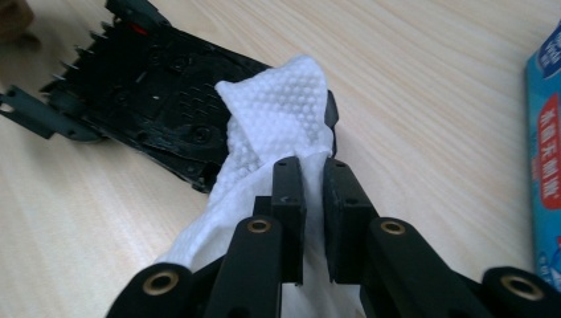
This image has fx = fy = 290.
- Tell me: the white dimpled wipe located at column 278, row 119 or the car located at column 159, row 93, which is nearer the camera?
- Should be the white dimpled wipe.
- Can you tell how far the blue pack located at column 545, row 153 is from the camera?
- Its depth is about 13.2 centimetres.
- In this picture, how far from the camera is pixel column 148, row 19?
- Approximately 14.6 centimetres.
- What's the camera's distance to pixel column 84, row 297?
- That's 12.4 centimetres.
